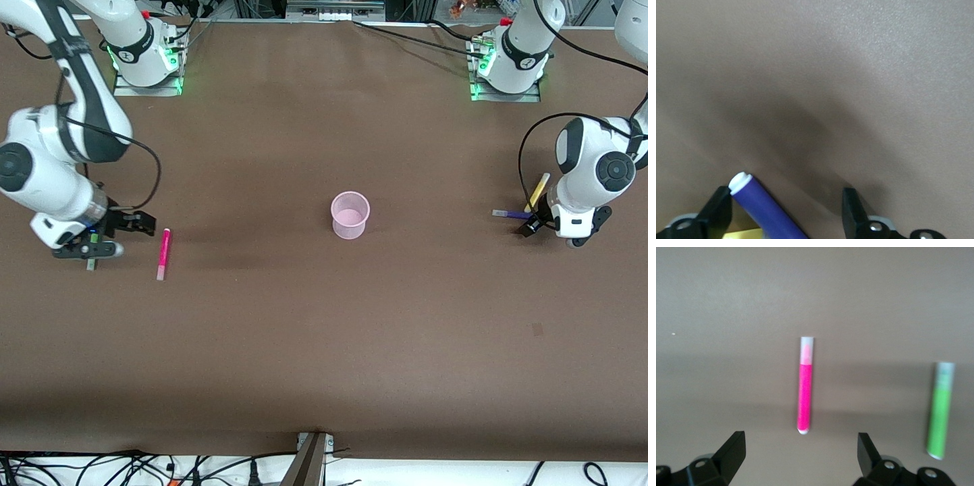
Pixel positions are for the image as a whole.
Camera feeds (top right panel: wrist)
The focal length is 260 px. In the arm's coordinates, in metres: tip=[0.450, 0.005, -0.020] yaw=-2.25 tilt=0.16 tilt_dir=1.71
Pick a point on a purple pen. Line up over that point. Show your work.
Purple pen: at (777, 219)
Where the gripper would land: (786, 199)
Gap right in the image ~ -0.002 m
Gap up in the image ~ -0.001 m
Image right, in the arm's axes = (cos(yaw), sin(yaw)) = (cos(-2.25), sin(-2.25)) = (-0.628, -0.778)
Image up, in the arm's axes = (-sin(yaw), cos(yaw)) = (0.778, -0.628)
Move = gap right * image right + gap up * image up = -0.002 * (-0.628, -0.778) + (-0.001) * (0.778, -0.628) = (0.000, 0.002) m
New position = tip + move = (0.450, 0.005) + (0.000, 0.002) = (0.450, 0.007) m
Distance to move = sqrt(0.000**2 + 0.002**2) = 0.002 m
Lined up before moving (within 0.02 m)? 0.002 < 0.02, so yes
